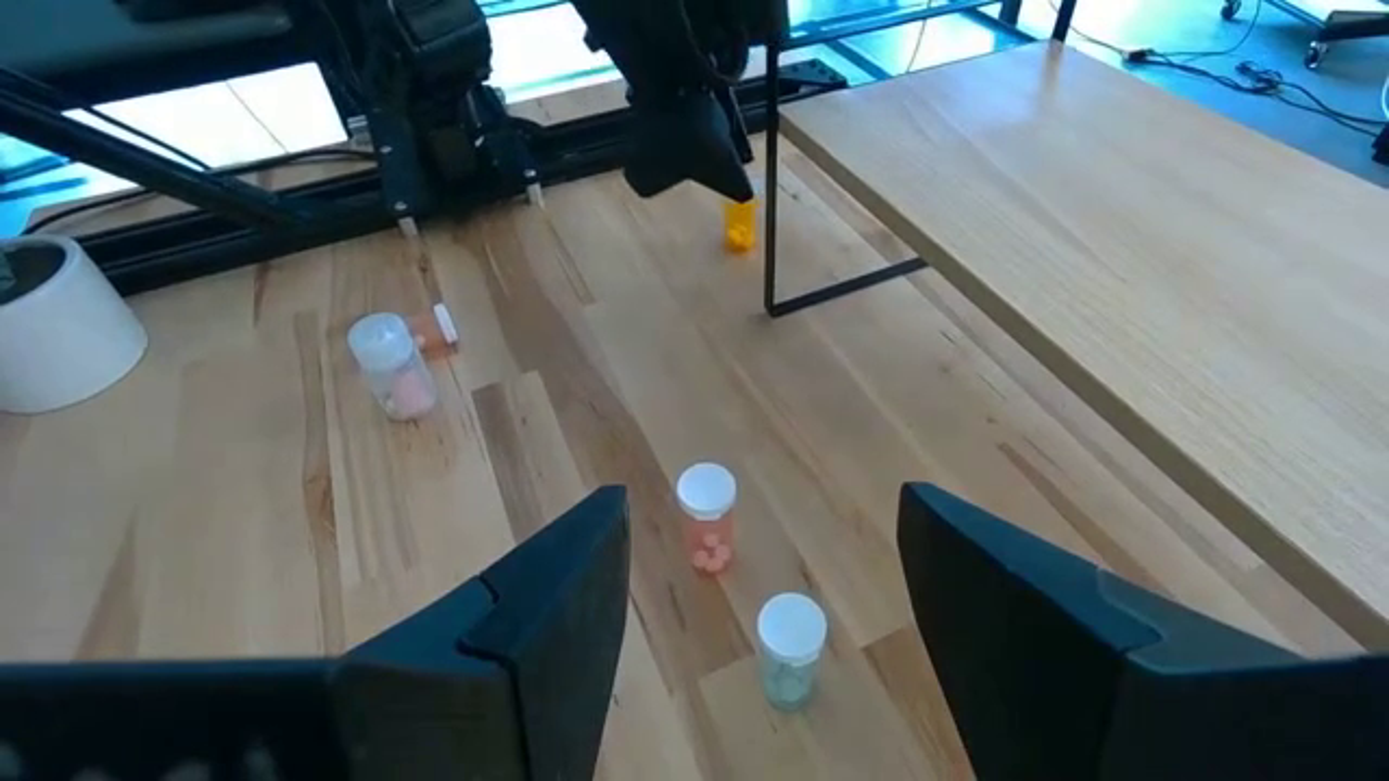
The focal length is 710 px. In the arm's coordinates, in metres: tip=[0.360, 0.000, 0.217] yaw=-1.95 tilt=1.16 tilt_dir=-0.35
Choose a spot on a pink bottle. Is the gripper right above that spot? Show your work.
Pink bottle: at (706, 517)
Where the gripper would land: below the picture
Offset right in the picture ≈ -0.023 m
Offset up in the picture ≈ 0.119 m
Picture right, in the arm's axes = (cos(yaw), sin(yaw)) = (cos(-1.95), sin(-1.95)) = (-0.370, -0.929)
Picture up, in the arm's axes = (-sin(yaw), cos(yaw)) = (0.929, -0.370)
Move = offset right · picture right + offset up · picture up = -0.023 · (-0.370, -0.929) + 0.119 · (0.929, -0.370) = (0.119, -0.023) m
Target = tip + move = (0.360, 0.000) + (0.119, -0.023) = (0.479, -0.023) m
Length of the move = √(0.119² + (-0.023)²) = 0.121 m
Lined up (within 0.02 m)? 0.121 ≥ 0.02, so no
